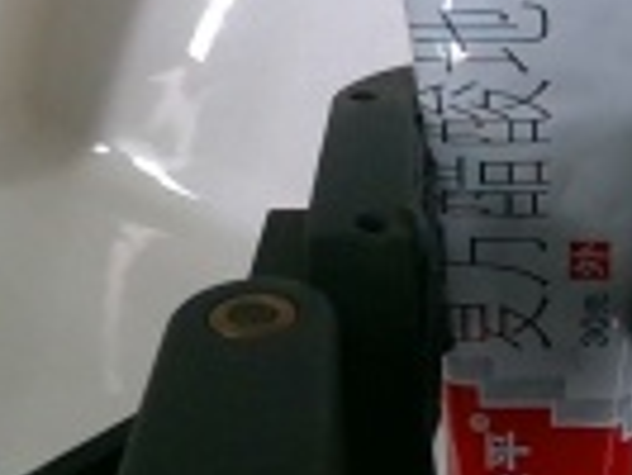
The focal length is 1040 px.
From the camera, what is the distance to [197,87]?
0.229 m

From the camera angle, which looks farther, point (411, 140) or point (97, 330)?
point (97, 330)

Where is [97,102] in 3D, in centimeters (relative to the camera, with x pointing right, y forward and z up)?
(-4.8, 23.4, 3.0)

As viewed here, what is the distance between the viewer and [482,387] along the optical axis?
0.345 ft

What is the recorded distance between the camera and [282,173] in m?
0.232

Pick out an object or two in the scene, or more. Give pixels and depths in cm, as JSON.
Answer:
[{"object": "tube", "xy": [529, 49], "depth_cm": 9.0}]

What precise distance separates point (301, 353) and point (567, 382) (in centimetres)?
4.1

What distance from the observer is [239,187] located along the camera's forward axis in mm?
235

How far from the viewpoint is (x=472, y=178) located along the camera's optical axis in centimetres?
9.6

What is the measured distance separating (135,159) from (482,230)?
15.1 centimetres

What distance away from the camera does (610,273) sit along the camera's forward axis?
97mm

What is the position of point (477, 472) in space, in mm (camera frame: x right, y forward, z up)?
(17, 111, -25)

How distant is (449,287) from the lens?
100mm

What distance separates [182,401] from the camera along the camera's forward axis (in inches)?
2.70
